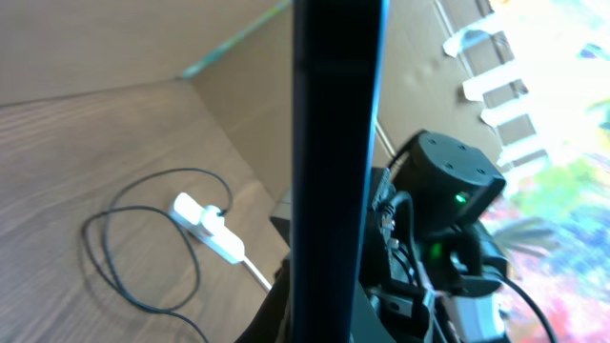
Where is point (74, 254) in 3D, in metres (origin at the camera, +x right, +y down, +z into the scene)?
(-0.323, 0.116, 0.429)

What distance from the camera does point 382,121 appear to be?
0.979 m

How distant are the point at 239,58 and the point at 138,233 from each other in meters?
0.621

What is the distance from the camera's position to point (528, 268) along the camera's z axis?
1124 millimetres

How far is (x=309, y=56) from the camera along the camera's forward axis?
0.043m

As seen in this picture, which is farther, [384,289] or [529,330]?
[529,330]

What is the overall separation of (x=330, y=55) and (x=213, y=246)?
69.3cm

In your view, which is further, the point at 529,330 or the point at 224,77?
the point at 529,330

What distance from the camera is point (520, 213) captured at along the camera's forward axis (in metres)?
1.051

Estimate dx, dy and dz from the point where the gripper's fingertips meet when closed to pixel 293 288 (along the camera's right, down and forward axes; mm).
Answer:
(-1, -12, -38)

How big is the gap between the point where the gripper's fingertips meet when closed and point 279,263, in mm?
854

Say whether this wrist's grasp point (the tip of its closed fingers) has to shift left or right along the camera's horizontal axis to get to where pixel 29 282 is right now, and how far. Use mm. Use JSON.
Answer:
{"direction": "left", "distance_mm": 332}

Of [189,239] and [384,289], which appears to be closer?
[384,289]

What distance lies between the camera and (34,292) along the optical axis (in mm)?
369

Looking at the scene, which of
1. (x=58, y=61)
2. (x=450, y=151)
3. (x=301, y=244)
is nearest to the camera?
(x=301, y=244)

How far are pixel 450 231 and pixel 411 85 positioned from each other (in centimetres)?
77.8

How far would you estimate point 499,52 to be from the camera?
2.904ft

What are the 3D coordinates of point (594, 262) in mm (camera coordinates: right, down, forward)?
(1022, 321, 1087)

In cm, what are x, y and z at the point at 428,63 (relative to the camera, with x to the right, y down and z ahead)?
(36.2, -32.1, 91.0)

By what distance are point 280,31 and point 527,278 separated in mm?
1234

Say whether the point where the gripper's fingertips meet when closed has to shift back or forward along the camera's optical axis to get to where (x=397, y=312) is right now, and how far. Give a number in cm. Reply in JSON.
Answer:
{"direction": "forward", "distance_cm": 8.1}

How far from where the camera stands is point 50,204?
0.433 m

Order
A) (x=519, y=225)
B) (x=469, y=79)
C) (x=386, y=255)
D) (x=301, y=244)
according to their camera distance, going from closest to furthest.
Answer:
(x=301, y=244) → (x=386, y=255) → (x=469, y=79) → (x=519, y=225)

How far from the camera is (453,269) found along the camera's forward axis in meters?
0.248

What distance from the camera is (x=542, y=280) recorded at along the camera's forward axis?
1138mm

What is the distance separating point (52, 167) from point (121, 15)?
0.814ft

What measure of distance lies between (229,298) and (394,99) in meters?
0.722
